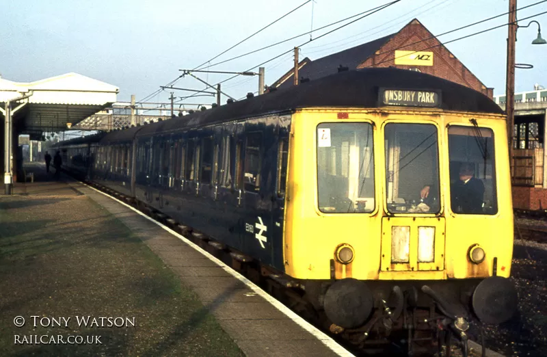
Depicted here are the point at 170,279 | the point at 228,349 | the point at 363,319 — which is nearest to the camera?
the point at 228,349

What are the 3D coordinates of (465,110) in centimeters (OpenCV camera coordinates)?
(219, -78, 796)

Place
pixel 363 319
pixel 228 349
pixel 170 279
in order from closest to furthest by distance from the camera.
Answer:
1. pixel 228 349
2. pixel 363 319
3. pixel 170 279

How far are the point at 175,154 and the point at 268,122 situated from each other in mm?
7010

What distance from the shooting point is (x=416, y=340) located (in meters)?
7.56

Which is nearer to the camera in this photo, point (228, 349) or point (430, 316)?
point (228, 349)

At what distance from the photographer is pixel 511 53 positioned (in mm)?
23062

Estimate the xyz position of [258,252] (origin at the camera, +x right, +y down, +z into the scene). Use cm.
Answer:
(-19, 98, 917)

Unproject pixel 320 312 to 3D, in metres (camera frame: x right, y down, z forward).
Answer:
(0.54, 1.54, 7.99)

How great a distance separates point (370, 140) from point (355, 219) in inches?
35.2

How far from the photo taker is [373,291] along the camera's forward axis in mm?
7656

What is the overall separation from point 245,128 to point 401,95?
2880 millimetres

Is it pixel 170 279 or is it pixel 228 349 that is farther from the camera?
pixel 170 279

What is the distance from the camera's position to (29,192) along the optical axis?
28984 mm

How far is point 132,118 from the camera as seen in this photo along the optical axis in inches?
1797

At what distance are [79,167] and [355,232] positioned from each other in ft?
127

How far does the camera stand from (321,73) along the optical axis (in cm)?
5406

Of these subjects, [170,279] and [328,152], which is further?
[170,279]

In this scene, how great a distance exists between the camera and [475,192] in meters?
7.95

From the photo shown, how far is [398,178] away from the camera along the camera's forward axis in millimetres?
7797

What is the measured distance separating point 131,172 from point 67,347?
16.9 metres

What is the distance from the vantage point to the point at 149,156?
63.4ft

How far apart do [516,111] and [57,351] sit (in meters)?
24.9
